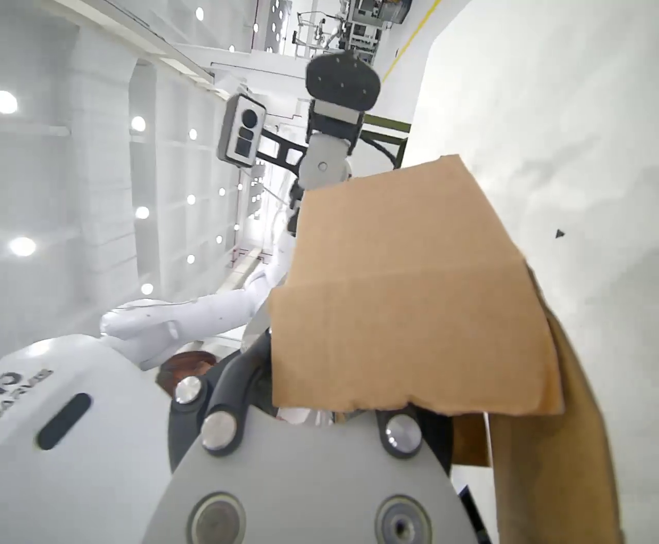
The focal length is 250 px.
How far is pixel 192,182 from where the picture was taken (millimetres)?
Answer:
The camera is 4936 mm from pixel 192,182.
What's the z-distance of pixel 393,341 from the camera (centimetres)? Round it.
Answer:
It's roughly 7 cm from the lens.
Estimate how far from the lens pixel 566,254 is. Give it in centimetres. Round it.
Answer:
Depth: 18 cm.
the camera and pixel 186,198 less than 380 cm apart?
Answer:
no
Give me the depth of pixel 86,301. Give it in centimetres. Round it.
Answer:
It's 359 cm away.
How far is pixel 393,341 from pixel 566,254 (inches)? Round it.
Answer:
Around 8 in.
